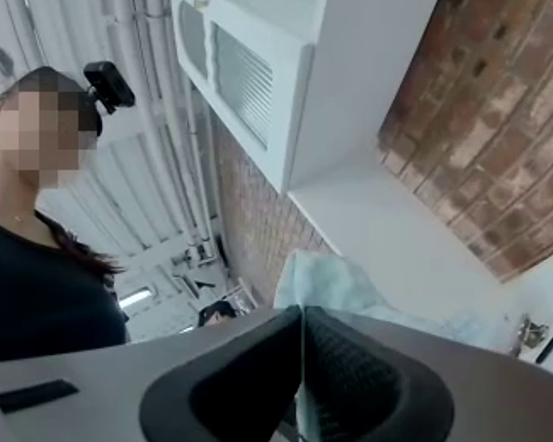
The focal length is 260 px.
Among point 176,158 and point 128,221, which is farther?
point 128,221

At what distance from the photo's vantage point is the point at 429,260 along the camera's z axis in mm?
438

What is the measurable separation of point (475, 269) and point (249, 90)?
1.880ft

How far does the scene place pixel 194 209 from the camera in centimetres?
256.6

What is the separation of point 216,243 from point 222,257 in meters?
0.246

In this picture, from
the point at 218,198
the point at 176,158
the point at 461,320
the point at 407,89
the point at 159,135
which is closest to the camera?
the point at 461,320

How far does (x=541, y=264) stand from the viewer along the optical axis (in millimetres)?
321

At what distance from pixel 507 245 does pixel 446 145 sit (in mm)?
261

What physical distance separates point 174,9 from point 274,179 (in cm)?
62.2

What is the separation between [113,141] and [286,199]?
150.4 cm

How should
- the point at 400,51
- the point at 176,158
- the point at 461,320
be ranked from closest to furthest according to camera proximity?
the point at 400,51 < the point at 461,320 < the point at 176,158

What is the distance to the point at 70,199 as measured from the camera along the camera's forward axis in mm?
2060

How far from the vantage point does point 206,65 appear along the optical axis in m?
0.539

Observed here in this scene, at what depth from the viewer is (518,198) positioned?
370 mm

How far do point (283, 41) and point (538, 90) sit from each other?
0.421m

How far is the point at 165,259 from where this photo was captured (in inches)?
131.83

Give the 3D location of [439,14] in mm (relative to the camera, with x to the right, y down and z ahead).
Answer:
(299, -381, 325)

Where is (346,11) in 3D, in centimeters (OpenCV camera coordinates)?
(7.7, -24.6, 23.3)

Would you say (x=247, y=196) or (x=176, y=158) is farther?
(x=176, y=158)

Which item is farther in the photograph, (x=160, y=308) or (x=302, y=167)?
(x=160, y=308)

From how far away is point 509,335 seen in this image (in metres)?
0.358

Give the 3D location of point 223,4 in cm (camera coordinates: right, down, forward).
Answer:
(-10.3, -37.2, 35.3)

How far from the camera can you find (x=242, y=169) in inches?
64.28
